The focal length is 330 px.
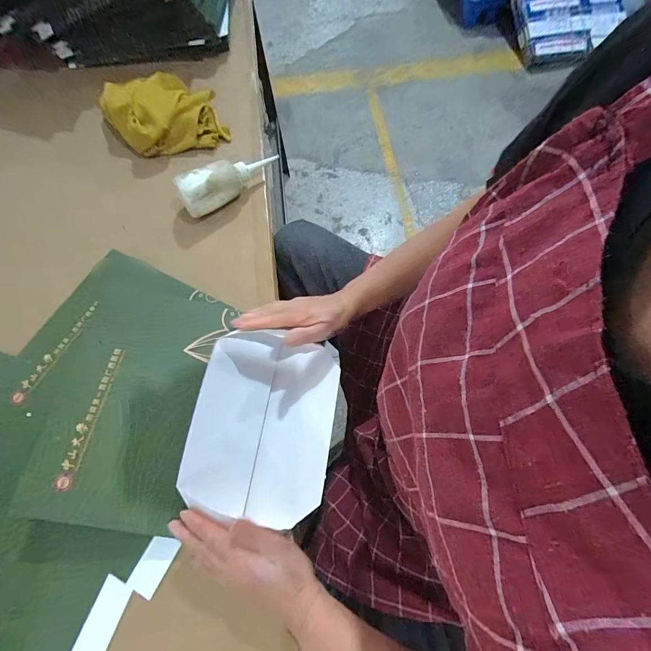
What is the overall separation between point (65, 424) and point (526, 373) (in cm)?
45.1

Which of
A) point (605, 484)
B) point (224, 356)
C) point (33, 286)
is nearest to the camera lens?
point (605, 484)

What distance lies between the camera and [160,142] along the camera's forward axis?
558 mm

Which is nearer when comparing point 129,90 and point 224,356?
point 224,356

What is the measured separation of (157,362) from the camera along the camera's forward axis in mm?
410

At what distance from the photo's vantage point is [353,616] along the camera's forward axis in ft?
0.980

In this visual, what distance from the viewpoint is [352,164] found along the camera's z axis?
158.1cm

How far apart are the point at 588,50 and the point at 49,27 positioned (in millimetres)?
2371

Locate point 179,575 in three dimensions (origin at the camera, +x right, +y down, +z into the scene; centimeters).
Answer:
(-15.5, 26.6, 35.3)

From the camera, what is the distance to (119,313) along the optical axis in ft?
1.343

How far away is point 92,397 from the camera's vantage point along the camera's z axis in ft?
1.245

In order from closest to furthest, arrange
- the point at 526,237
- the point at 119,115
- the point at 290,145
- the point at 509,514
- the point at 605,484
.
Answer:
the point at 605,484 → the point at 509,514 → the point at 526,237 → the point at 119,115 → the point at 290,145

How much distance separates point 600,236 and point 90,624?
53.1 cm

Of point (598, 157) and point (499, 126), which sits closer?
point (598, 157)

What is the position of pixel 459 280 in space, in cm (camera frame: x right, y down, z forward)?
(7.3, -2.4, 18.1)

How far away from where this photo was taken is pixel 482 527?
0.455ft

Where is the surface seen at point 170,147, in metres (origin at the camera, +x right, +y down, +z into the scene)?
(-0.267, -0.307, 0.571)

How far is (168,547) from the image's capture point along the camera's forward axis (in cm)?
36.0

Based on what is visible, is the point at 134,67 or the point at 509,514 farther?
the point at 134,67

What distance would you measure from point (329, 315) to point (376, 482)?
0.728 ft

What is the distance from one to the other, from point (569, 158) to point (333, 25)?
8.964 feet

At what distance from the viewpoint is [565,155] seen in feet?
0.507

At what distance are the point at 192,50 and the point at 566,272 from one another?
84.9cm
